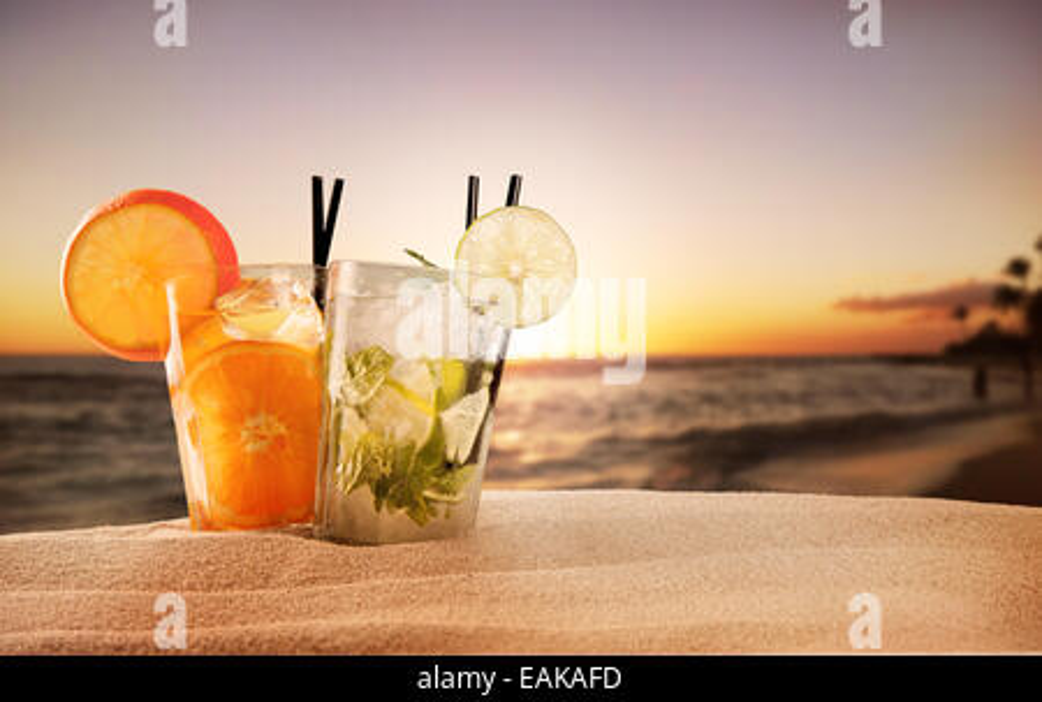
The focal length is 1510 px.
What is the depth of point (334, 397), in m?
0.527
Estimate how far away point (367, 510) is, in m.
0.516
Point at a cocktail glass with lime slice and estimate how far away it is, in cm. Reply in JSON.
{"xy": [427, 376], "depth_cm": 52.1}
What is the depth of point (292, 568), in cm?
48.1
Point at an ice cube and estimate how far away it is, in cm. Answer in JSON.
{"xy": [272, 311], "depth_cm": 55.2}
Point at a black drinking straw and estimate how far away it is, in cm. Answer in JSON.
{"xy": [503, 360], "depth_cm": 54.8}
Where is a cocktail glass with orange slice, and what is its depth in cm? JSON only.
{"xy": [248, 397], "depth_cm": 54.5}
